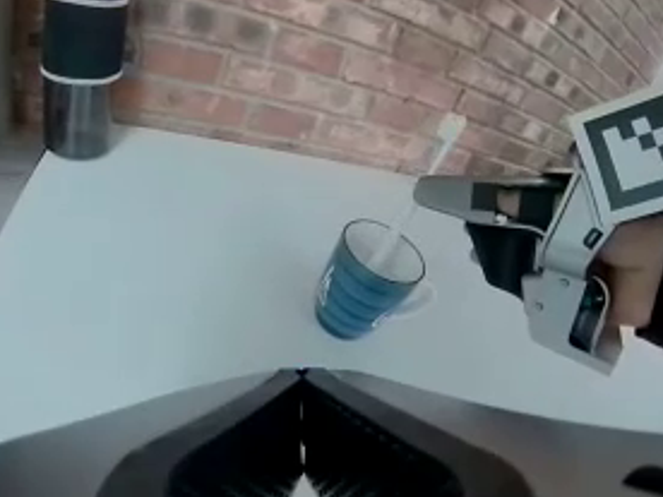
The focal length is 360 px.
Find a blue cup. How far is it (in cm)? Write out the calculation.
Position in the image: (368, 282)
Edges: (343, 230), (383, 318)
Size in the image = √((383 - 343)² + (318 - 230)²) = 97 px
Physical size ≈ 7.9 cm
Distance from the camera = focal length × physical size / size in the image = 360 × 7.9 / 97 = 29.3 cm
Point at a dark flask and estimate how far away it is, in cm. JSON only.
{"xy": [82, 42], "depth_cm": 31.5}
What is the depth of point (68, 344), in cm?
23.7
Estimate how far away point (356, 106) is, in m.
0.582
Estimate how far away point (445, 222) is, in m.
0.607
